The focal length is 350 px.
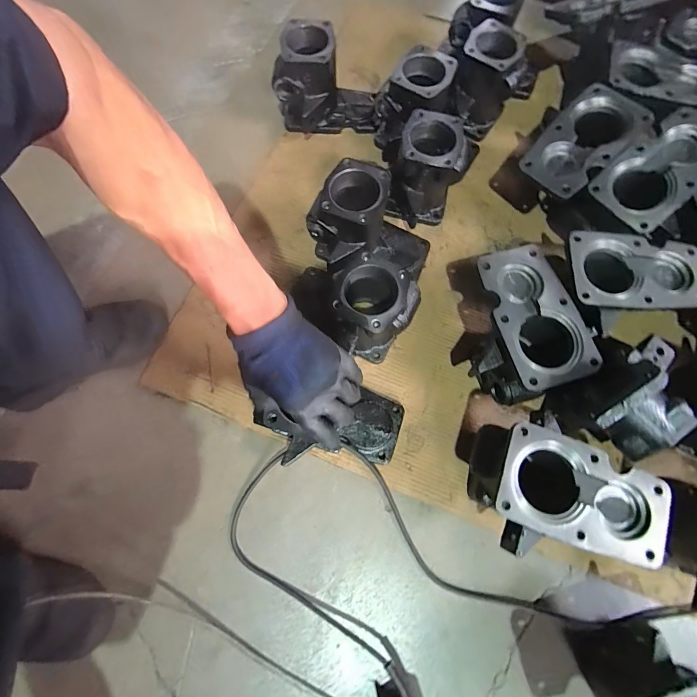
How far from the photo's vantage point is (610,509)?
0.413m

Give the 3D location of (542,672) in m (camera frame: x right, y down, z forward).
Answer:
(0.254, 0.425, 0.462)

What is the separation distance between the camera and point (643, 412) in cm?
45.5

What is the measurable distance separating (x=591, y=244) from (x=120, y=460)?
0.754 m

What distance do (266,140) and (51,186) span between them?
1.256ft

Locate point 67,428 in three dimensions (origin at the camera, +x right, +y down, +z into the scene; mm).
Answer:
(-427, 121, 536)

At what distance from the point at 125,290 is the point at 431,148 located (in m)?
0.576

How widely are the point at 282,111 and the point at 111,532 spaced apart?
77.4cm

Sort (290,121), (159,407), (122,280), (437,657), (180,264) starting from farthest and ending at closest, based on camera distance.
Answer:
1. (290,121)
2. (122,280)
3. (159,407)
4. (437,657)
5. (180,264)

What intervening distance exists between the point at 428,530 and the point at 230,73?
926 millimetres

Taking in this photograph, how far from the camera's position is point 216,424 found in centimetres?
54.0

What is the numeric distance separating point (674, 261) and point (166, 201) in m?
0.629

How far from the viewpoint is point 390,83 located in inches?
22.27

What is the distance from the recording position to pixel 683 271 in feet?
1.594

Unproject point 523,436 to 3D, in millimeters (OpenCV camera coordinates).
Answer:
(205, 103, 412)

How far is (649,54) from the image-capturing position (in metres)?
0.589

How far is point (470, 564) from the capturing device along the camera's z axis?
0.493 m

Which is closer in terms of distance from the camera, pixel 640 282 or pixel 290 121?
pixel 640 282

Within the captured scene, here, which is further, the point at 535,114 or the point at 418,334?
the point at 535,114

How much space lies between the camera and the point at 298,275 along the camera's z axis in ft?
1.985

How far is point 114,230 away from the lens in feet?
2.055

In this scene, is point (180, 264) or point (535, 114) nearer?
point (180, 264)

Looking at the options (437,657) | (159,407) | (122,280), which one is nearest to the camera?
(437,657)
